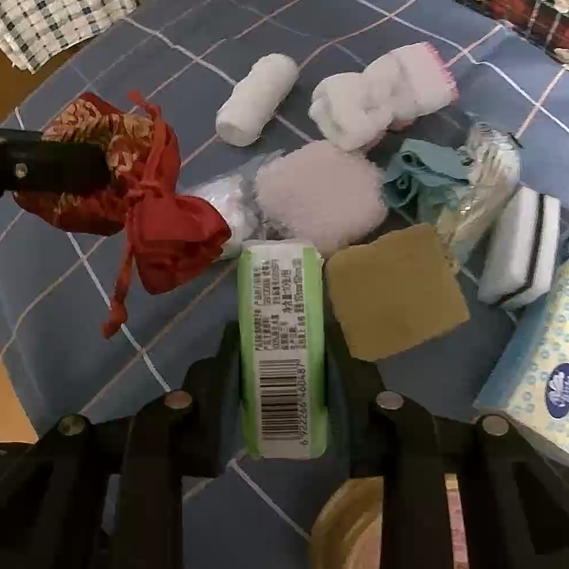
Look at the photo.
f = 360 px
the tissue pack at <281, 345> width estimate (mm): 25
